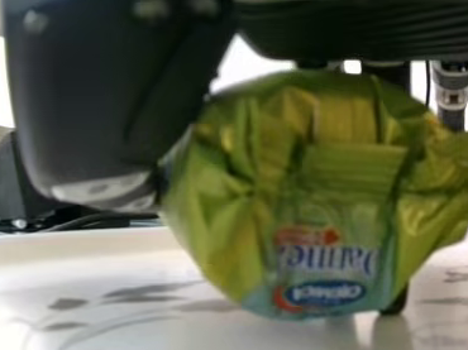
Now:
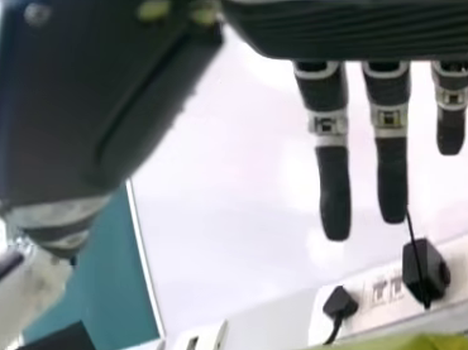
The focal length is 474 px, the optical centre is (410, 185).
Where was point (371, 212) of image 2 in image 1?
hidden
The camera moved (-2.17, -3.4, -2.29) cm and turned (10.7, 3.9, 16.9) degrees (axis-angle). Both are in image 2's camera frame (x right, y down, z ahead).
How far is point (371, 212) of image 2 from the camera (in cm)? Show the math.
Same point in image 1: hidden, so can't triangulate
Estimated depth ≈ 63.6 cm
